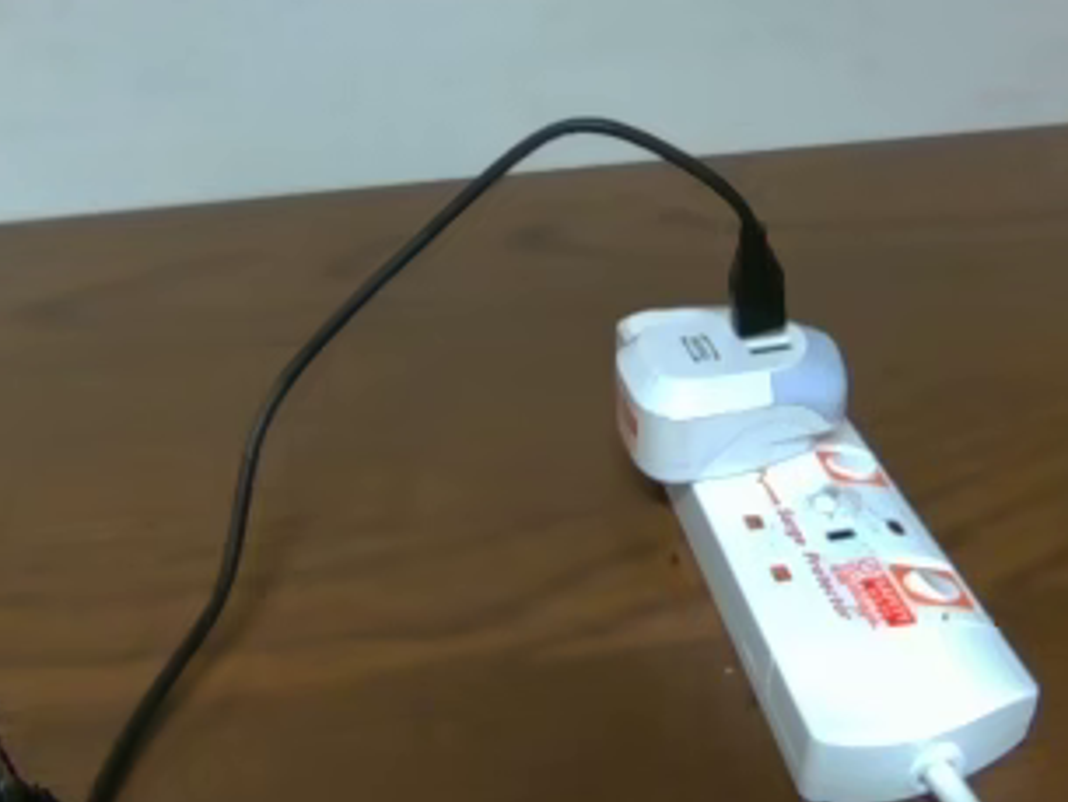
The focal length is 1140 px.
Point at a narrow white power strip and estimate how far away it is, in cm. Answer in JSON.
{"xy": [891, 688], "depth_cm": 27.9}
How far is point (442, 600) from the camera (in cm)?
34.3
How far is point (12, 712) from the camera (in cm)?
31.0
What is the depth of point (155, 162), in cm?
60.0
